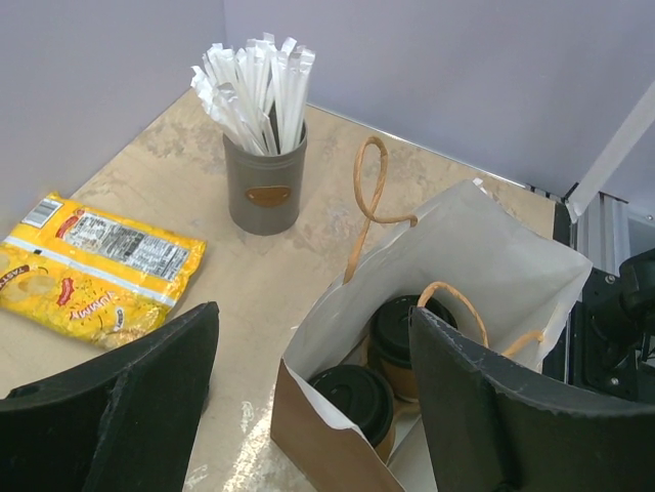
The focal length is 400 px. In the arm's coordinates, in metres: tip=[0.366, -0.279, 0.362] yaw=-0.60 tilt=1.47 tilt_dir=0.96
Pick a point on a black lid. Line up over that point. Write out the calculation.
Black lid: pixel (353, 388)
Where the gripper would land: (300, 397)
Gap right in the picture ≈ 0.051 m
Gap up in the picture ≈ 0.043 m
Picture right, in the arm's axes = (cos(yaw), sin(yaw)) = (cos(-0.60), sin(-0.60)) = (0.825, -0.565)
Picture up, in the arm's axes = (-sin(yaw), cos(yaw)) = (0.565, 0.825)
Move = gap right × picture right + gap up × picture up = 0.051 × (0.825, -0.565) + 0.043 × (0.565, 0.825) = (0.066, 0.007) m
Goal = tip + move = (0.366, -0.279) + (0.066, 0.007) = (0.432, -0.272) m
Length of the move = √(0.066² + 0.007²) = 0.066 m
Already lined up (within 0.02 m)? 0.066 ≥ 0.02, so no
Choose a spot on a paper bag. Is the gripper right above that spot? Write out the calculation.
Paper bag: pixel (522, 279)
Where the gripper would land: (300, 397)
Gap right in the picture ≈ 0.178 m
Gap up in the picture ≈ 0.104 m
Picture right, in the arm's axes = (cos(yaw), sin(yaw)) = (cos(-0.60), sin(-0.60)) = (0.825, -0.565)
Picture up, in the arm's axes = (-sin(yaw), cos(yaw)) = (0.565, 0.825)
Move = gap right × picture right + gap up × picture up = 0.178 × (0.825, -0.565) + 0.104 × (0.565, 0.825) = (0.206, -0.015) m
Goal = tip + move = (0.366, -0.279) + (0.206, -0.015) = (0.572, -0.294) m
Length of the move = √(0.206² + (-0.015)²) = 0.207 m
Lined up (within 0.02 m)? 0.207 ≥ 0.02, so no
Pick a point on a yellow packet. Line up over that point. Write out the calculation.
Yellow packet: pixel (100, 277)
Where the gripper would land: (300, 397)
Gap right in the picture ≈ -0.243 m
Gap up in the picture ≈ 0.191 m
Picture right, in the arm's axes = (cos(yaw), sin(yaw)) = (cos(-0.60), sin(-0.60)) = (0.825, -0.565)
Picture up, in the arm's axes = (-sin(yaw), cos(yaw)) = (0.565, 0.825)
Move = gap right × picture right + gap up × picture up = -0.243 × (0.825, -0.565) + 0.191 × (0.565, 0.825) = (-0.093, 0.295) m
Goal = tip + move = (0.366, -0.279) + (-0.093, 0.295) = (0.273, 0.016) m
Length of the move = √((-0.093)² + 0.295²) = 0.309 m
Already lined up (within 0.02 m)? 0.309 ≥ 0.02, so no
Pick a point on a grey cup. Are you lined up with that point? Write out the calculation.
Grey cup: pixel (264, 183)
Where the gripper would land: (300, 397)
Gap right in the picture ≈ -0.053 m
Gap up in the picture ≈ 0.291 m
Picture right, in the arm's axes = (cos(yaw), sin(yaw)) = (cos(-0.60), sin(-0.60)) = (0.825, -0.565)
Picture up, in the arm's axes = (-sin(yaw), cos(yaw)) = (0.565, 0.825)
Move = gap right × picture right + gap up × picture up = -0.053 × (0.825, -0.565) + 0.291 × (0.565, 0.825) = (0.121, 0.270) m
Goal = tip + move = (0.366, -0.279) + (0.121, 0.270) = (0.487, -0.009) m
Length of the move = √(0.121² + 0.270²) = 0.296 m
Lined up (within 0.02 m)? 0.296 ≥ 0.02, so no
